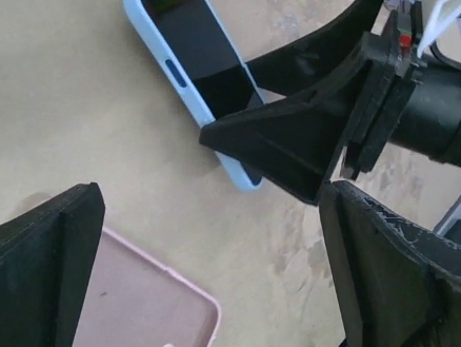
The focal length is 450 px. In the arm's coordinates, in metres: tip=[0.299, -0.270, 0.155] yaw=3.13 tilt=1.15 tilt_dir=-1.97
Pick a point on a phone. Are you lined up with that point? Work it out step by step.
Phone: pixel (176, 21)
Where the gripper would land if lowered straight down: (59, 193)
Gap right in the picture ≈ 0.046 m
Gap up in the picture ≈ 0.101 m
Picture right, in the arm's axes = (cos(yaw), sin(yaw)) = (cos(3.13), sin(3.13)) = (-1.000, 0.012)
Picture up, in the arm's axes = (-sin(yaw), cos(yaw)) = (-0.012, -1.000)
Move = gap right · picture right + gap up · picture up = 0.046 · (-1.000, 0.012) + 0.101 · (-0.012, -1.000) = (-0.047, -0.100) m
New position = tip + move = (0.299, -0.270) + (-0.047, -0.100) = (0.252, -0.370) m
Length of the move = √((-0.047)² + (-0.100)²) = 0.110 m
Lined up (within 0.02 m)? 0.110 ≥ 0.02, so no
